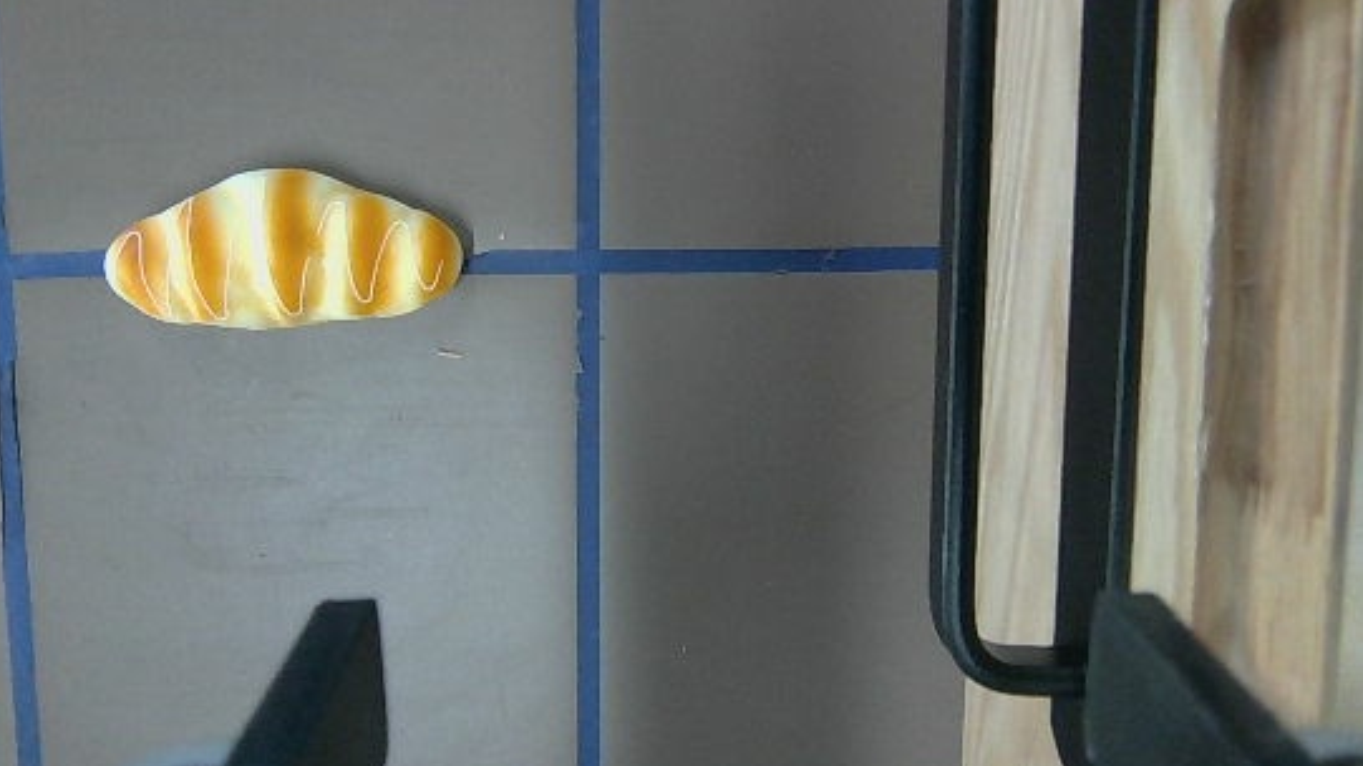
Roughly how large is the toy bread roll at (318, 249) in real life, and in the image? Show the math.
Real span: about 14.5 cm
Edges: (107, 249), (464, 249)
Span in the image = 464 - 107 = 357 px
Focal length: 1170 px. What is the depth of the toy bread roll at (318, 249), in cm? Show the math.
Distance from the camera = focal length * real span / span in the image = 1170 * 14.5 / 357 = 47.5 cm
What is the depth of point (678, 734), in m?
0.511
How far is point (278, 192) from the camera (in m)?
0.476
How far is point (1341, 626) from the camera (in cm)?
19.5
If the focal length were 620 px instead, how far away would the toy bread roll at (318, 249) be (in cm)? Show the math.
Distance from the camera = focal length * real span / span in the image = 620 * 14.5 / 357 = 25.2 cm
